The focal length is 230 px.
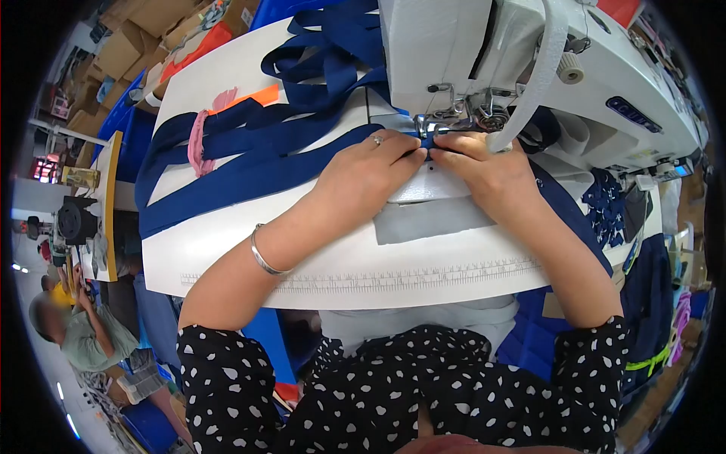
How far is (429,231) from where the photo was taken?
25.6cm

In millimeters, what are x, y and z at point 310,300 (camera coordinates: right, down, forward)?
(-71, 90, 273)

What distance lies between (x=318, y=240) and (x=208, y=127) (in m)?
0.25

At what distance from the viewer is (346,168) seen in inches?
8.19

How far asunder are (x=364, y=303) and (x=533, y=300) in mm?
639

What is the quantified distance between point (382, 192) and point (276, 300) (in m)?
0.20

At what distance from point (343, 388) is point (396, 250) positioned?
17.0 cm

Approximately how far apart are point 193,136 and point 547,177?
1.610ft

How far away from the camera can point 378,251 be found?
0.26m

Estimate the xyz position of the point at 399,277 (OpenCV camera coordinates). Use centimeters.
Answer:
(3.7, 5.7, 26.0)

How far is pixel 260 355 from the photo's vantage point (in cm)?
23.2

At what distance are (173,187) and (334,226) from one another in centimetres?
31.9

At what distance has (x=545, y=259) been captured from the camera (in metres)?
0.21

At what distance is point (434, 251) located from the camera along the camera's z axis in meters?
0.26

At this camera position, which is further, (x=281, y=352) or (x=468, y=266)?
(x=281, y=352)

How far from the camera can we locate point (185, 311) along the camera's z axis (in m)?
0.21

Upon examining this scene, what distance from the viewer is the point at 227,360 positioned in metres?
0.18

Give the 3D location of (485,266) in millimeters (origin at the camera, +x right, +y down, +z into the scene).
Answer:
(141, 46, 248)

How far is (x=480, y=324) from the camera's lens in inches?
14.42
